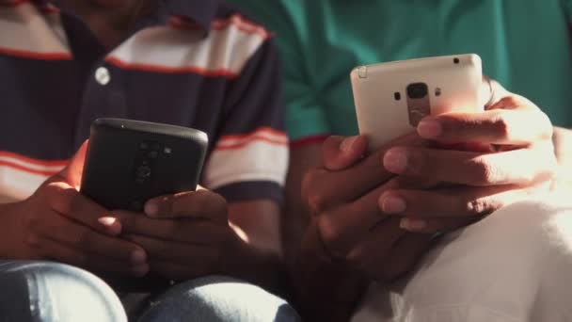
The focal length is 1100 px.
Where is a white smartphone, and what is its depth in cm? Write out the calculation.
Pixel: (413, 93)
Opposite edges: (356, 110), (482, 73)
Apparent size = sqrt((482 - 356)^2 + (110 - 73)^2) = 131 px
Actual size: about 8.2 cm
Depth = focal length * actual size / apparent size = 1100 * 8.2 / 131 = 68.9 cm
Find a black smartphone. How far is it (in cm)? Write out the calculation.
Pixel: (140, 173)
Opposite edges: (116, 290), (150, 122)
Apparent size = sqrt((150 - 116)^2 + (290 - 122)^2) = 171 px
Actual size: about 10.8 cm
Depth = focal length * actual size / apparent size = 1100 * 10.8 / 171 = 69.5 cm
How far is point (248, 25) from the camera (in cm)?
92.7
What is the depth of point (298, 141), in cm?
92.4
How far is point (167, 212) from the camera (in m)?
0.709
